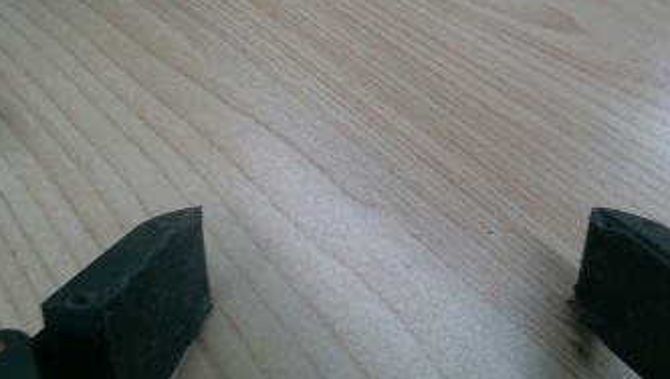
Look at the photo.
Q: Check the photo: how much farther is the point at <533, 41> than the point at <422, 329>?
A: The gap is 4.3 cm.
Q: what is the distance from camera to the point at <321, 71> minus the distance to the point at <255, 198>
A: Around 2.1 cm deeper.
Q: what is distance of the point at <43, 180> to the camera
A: About 11.8 cm.
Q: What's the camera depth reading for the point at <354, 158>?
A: 11.7 cm.
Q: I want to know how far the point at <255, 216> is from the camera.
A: It's 11.0 cm away.
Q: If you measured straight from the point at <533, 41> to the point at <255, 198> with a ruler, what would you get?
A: The distance is about 10.0 cm.
